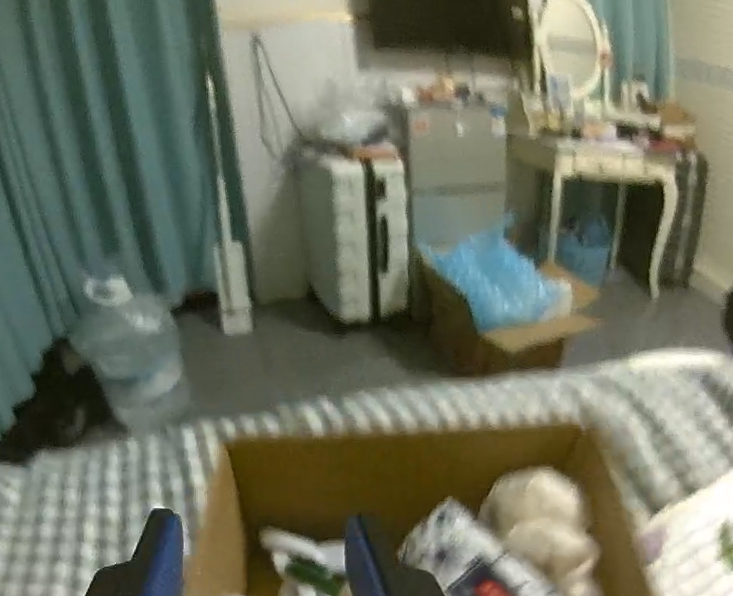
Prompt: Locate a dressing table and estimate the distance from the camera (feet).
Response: (609,170), 6.1 ft

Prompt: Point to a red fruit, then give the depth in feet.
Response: not in the image

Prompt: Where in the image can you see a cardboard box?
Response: (427,457)

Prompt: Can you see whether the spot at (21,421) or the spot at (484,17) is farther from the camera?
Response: spot at (484,17)

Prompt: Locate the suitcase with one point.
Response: (353,237)

